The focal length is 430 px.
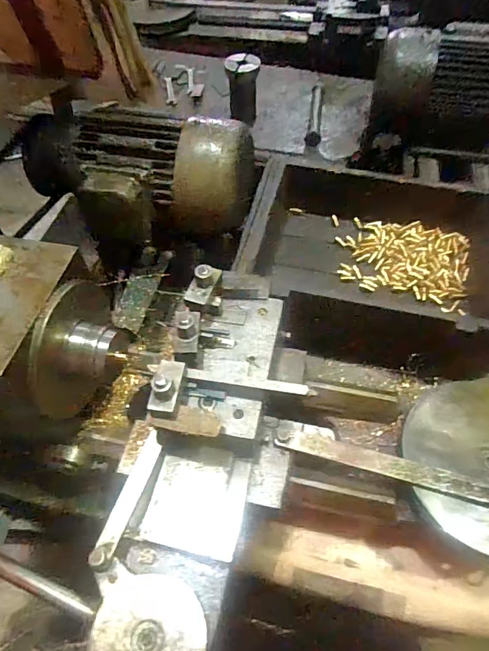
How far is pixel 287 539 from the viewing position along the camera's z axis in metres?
0.545

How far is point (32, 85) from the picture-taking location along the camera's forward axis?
0.790m

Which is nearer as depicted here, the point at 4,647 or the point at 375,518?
the point at 375,518

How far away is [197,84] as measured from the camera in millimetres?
982

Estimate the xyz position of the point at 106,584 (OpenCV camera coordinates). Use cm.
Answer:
(-12.5, 23.4, 39.1)

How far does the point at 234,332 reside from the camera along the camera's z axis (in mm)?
505

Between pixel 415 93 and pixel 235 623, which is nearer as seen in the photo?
pixel 235 623

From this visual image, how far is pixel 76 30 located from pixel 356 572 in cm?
87.2

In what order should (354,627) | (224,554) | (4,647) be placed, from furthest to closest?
(4,647) → (354,627) → (224,554)

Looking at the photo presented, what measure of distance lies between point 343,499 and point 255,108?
774mm

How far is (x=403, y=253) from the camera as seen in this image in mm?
768

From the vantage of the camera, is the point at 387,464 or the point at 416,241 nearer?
the point at 387,464

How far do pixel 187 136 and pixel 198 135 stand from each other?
0.054 feet

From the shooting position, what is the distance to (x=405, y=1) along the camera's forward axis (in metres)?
1.024

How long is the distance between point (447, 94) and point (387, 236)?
0.262 meters

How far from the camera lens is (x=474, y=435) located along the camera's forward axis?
492 mm

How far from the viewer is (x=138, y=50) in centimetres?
71.1

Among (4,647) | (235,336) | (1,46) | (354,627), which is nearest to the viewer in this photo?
(235,336)

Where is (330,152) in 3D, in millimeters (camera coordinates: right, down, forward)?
(164, -329, 827)

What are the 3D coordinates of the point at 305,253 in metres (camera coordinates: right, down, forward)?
(0.114, -0.135, 0.809)

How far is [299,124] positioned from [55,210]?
0.497 m

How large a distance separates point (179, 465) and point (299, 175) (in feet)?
1.965

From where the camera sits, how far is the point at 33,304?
0.415 meters
